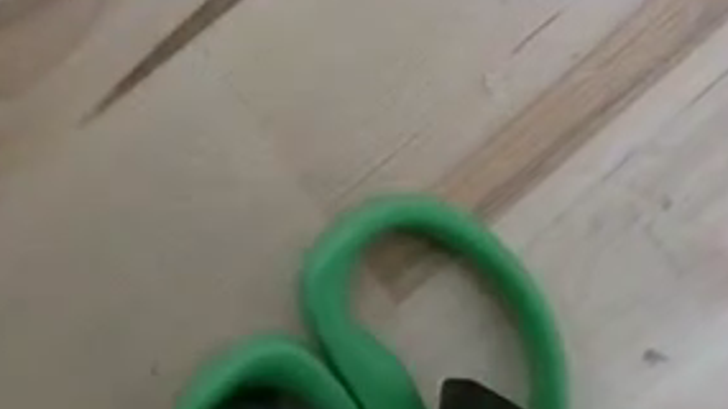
Question: Please report the distance between the lens and pixel (14, 336).
A) 0.094 meters
B) 0.051 meters
Answer: A

Question: How far off is pixel (11, 72) from whoever took this picture?
A) 0.064 meters
B) 0.090 meters
Answer: B

Question: Say how far pixel (11, 72) is from pixel (14, 336).
A) 0.128 meters
B) 0.030 meters
C) 0.015 meters
D) 0.062 meters
Answer: B

Question: What is the depth value of pixel (172, 95)?
A) 0.157 meters
B) 0.097 meters
Answer: B

Question: Judging from the image, how far is pixel (169, 21) from pixel (233, 310)?
A) 0.036 meters
B) 0.055 meters
C) 0.023 meters
D) 0.015 meters
Answer: A

Question: how far is pixel (172, 95) from pixel (93, 282) in real life
Answer: 0.024 meters

